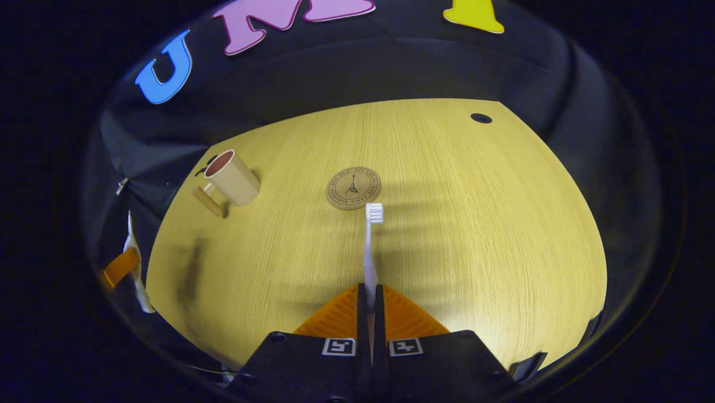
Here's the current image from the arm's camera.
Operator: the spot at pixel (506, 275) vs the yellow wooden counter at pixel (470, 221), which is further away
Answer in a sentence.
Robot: The yellow wooden counter at pixel (470, 221) is the more distant one.
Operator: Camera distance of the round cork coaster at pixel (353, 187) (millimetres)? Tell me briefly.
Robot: 309 mm from the camera.
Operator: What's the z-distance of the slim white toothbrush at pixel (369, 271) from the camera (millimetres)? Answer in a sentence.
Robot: I'd say 146 mm.
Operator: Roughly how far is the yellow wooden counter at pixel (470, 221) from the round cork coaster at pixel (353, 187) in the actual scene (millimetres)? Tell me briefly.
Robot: roughly 186 mm
